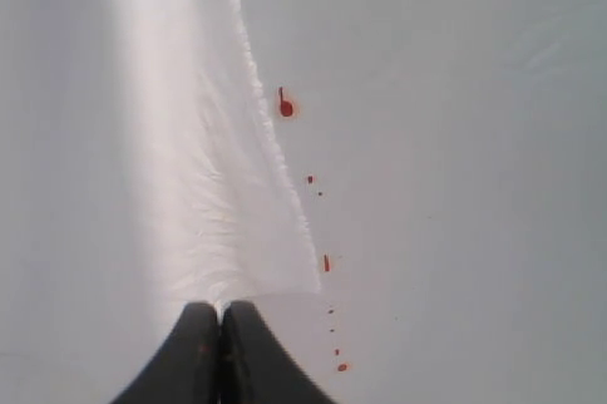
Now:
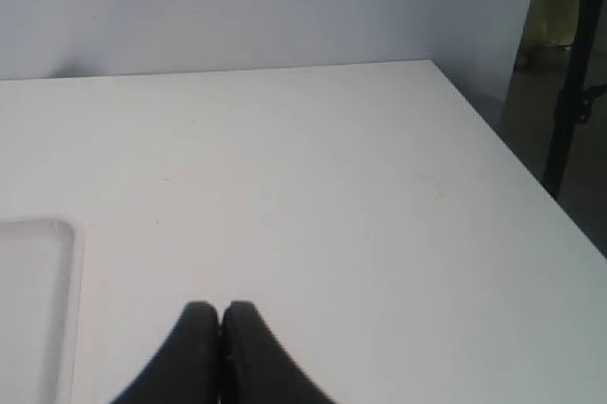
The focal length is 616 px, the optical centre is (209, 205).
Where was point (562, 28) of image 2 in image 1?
out of view
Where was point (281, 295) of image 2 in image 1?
out of view
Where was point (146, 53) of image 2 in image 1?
out of view
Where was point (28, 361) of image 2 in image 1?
out of view
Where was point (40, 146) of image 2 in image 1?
out of view
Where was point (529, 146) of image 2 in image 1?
out of view
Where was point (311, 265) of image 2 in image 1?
out of view
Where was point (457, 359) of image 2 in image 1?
out of view
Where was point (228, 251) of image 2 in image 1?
out of view
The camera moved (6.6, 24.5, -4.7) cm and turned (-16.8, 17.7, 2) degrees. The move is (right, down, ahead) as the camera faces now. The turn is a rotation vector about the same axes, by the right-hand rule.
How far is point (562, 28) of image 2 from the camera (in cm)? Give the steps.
In image 1: out of view, so can't triangulate
Depth by eye: about 266.9 cm
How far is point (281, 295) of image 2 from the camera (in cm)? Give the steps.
In image 1: out of view, so can't triangulate
Depth by eye: about 40.1 cm
